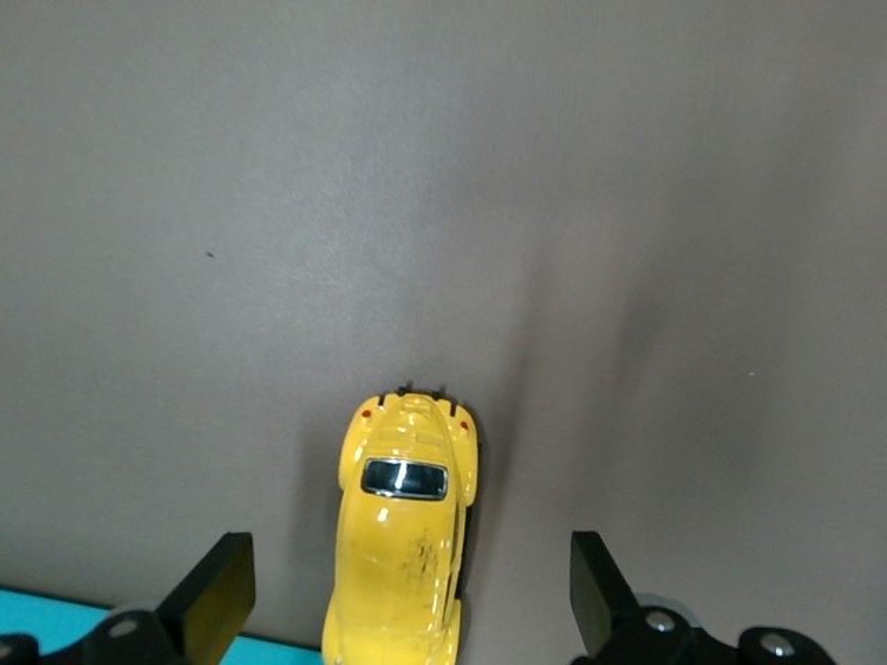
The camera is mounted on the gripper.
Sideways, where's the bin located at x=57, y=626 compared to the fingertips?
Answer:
Left: 13.0cm.
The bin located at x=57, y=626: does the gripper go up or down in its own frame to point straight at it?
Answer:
Down.
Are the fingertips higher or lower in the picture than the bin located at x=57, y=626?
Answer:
Higher.
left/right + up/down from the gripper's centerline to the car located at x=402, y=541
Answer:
Left: 0.3cm, up: 0.1cm.
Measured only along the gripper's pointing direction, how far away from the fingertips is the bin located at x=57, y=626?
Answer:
2.4cm.
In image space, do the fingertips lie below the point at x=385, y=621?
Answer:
No.
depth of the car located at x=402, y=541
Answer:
16.1cm.
